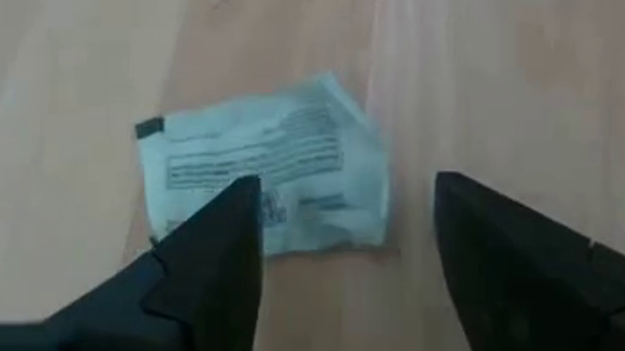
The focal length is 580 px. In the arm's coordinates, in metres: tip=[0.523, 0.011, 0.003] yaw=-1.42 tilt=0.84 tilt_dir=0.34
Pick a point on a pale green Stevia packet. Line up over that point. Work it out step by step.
Pale green Stevia packet: at (271, 173)
Spot straight below the gripper: (344, 192)
Gap right in the picture ≈ -0.013 m
Gap up in the picture ≈ 0.003 m
Picture right, in the arm's axes = (cos(yaw), sin(yaw)) = (cos(-1.42), sin(-1.42)) = (0.150, -0.989)
Picture up, in the arm's axes = (-sin(yaw), cos(yaw)) = (0.989, 0.150)
Move = gap right × picture right + gap up × picture up = -0.013 × (0.150, -0.989) + 0.003 × (0.989, 0.150) = (0.001, 0.013) m
Target = tip + move = (0.523, 0.011) + (0.001, 0.013) = (0.524, 0.024) m
Length of the move = √(0.001² + 0.013²) = 0.013 m
Lined up before moving (within 0.02 m)? 0.013 < 0.02, so yes
